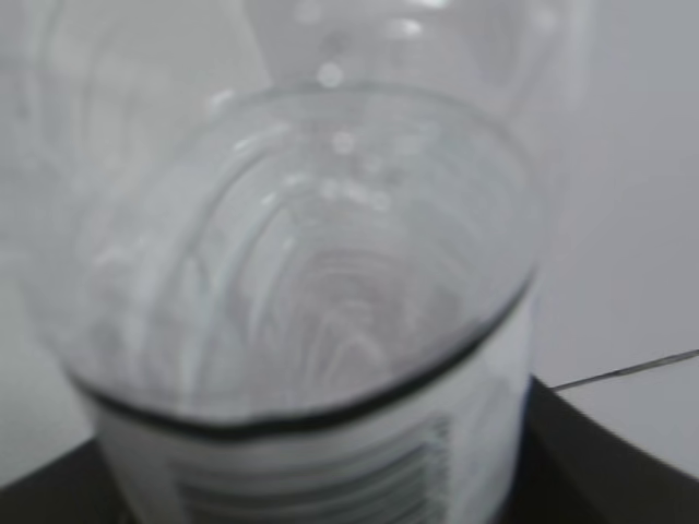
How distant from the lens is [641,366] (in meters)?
0.34

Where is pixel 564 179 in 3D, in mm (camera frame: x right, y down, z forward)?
(133, -39, 337)

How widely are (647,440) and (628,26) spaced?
0.25m

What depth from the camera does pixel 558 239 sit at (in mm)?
345

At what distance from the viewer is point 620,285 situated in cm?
33.8

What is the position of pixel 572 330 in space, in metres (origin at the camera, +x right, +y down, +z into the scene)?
(0.141, 0.056, 0.344)

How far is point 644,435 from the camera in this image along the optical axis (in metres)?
0.34

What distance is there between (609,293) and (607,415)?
0.254ft

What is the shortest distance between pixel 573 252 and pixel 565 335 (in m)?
0.05

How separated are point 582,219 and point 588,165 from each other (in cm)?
3.4

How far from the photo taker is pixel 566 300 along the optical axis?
34.5 cm

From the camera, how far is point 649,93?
1.074ft

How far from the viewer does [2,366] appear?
0.23 m

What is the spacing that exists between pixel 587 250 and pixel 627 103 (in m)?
0.09

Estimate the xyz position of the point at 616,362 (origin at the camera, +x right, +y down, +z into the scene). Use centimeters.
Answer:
(16.5, 7.6, 33.8)

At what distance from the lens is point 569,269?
34.5cm

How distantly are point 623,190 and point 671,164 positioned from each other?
0.03 meters

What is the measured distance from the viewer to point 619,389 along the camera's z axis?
339mm
